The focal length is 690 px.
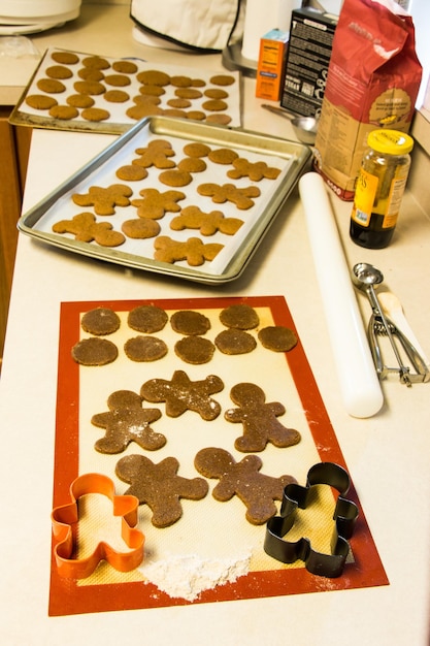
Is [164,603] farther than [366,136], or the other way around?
[366,136]

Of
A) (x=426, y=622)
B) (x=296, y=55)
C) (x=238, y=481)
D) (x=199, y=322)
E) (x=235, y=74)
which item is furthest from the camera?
(x=235, y=74)

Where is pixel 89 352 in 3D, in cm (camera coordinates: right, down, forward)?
(-15, 4, 84)

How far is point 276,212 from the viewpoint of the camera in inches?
42.9

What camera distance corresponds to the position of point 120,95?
1470mm

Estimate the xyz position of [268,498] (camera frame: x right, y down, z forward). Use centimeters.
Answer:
(5, 17, 69)

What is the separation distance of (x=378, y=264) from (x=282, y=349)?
260mm

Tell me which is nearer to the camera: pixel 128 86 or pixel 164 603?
pixel 164 603

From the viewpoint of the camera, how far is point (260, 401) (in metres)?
0.80

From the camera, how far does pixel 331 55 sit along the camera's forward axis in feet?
3.83

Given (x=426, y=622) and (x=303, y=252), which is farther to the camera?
(x=303, y=252)

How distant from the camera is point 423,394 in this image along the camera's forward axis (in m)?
0.83

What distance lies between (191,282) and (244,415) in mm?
272

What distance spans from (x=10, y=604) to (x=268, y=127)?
43.0 inches

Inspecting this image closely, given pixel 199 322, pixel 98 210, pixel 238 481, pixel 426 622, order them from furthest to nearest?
pixel 98 210
pixel 199 322
pixel 238 481
pixel 426 622

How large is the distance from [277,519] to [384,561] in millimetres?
106

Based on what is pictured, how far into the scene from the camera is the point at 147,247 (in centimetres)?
103

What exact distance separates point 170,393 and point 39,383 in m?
0.15

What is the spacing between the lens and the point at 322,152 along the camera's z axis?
3.95ft

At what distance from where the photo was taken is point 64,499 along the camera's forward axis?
0.67 meters

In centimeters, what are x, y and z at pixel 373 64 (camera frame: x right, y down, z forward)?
(24, -38, 103)

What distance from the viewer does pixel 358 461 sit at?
2.43 feet

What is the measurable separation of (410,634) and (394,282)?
0.54 m
